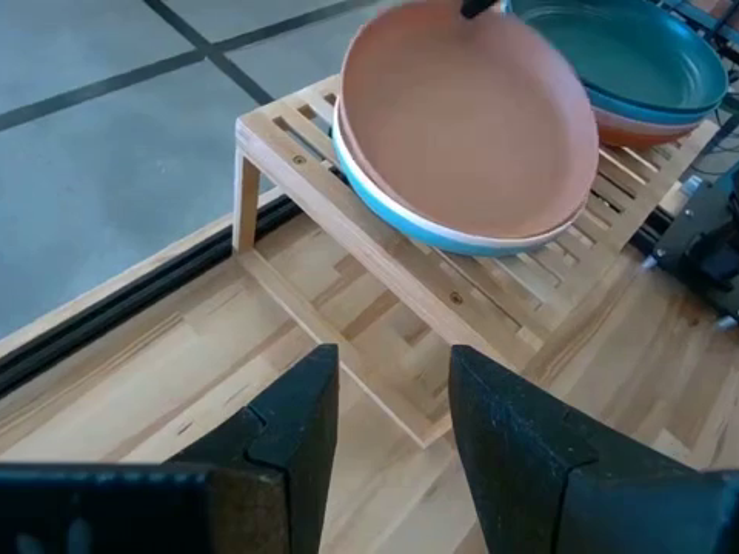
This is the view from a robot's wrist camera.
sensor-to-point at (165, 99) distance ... 178.8 centimeters
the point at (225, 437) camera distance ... 6.4 centimeters
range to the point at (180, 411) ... 39.0 centimeters
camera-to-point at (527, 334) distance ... 30.3 centimeters
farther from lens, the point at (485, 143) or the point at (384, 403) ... The point at (384, 403)
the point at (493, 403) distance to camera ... 8.2 centimeters
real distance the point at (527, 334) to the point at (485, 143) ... 14.7 centimeters
